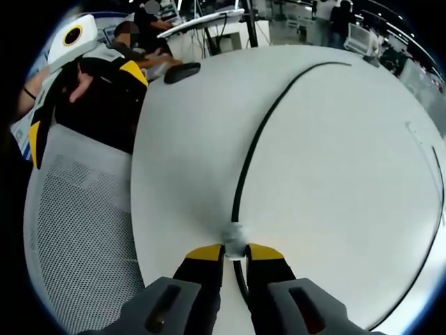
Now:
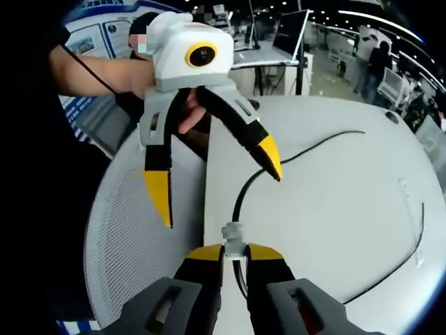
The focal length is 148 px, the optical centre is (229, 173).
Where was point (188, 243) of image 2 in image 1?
[130, 281]
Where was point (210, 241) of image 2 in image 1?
[148, 280]
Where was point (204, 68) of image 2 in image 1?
moved
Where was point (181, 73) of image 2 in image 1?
moved
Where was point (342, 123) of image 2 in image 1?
[317, 65]
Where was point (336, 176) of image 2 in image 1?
[336, 128]
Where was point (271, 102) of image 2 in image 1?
[218, 61]
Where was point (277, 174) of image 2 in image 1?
moved
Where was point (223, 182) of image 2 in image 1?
[150, 180]
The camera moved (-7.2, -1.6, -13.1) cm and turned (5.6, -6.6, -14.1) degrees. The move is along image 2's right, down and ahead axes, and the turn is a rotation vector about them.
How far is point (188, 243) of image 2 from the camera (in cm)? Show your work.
Match in image 1: (130, 281)
Lens distortion: too large to triangulate
Depth by eye ≈ 25.9 cm
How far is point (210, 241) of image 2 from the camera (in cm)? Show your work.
Match in image 1: (148, 280)
Lens distortion: too large to triangulate
Depth by eye ≈ 24.7 cm
